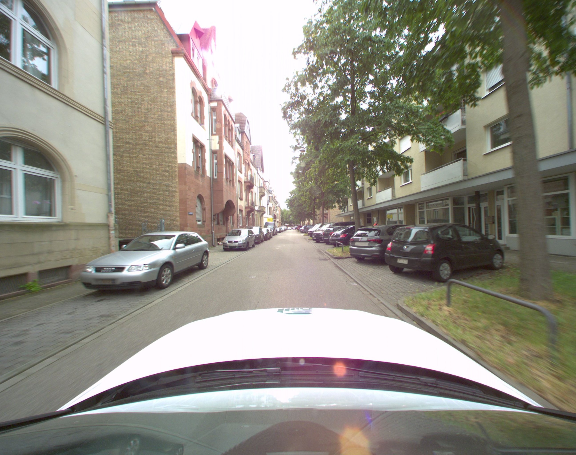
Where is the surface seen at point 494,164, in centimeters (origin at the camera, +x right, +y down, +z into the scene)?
(964, -291, 1025)

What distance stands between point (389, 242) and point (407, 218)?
537 inches

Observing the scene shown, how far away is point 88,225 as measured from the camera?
6.81m

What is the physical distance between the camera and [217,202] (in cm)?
1745

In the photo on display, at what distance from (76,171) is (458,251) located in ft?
36.7

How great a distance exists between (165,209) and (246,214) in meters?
16.7

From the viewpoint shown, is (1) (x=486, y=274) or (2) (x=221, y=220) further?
(2) (x=221, y=220)

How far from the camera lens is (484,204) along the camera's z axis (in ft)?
39.5

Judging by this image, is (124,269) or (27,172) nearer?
(124,269)

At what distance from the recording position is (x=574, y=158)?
6296 millimetres

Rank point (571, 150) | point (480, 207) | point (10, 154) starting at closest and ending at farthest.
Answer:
point (10, 154) → point (571, 150) → point (480, 207)

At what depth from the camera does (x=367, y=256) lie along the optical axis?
27.2 feet

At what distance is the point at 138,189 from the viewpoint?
1341 cm

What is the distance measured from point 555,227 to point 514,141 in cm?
844

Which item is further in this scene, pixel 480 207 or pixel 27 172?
pixel 480 207

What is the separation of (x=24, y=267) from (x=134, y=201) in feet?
30.2

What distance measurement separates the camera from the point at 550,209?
8645 millimetres

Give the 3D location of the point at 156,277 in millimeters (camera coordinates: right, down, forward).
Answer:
(-3310, 1224, 5247)

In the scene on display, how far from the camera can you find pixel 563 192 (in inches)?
313

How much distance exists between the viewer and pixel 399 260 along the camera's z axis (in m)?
6.16

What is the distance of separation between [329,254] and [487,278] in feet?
21.9

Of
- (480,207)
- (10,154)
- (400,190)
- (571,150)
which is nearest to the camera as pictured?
(10,154)

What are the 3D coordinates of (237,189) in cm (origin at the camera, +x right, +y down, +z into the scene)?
(-651, -430, 2563)
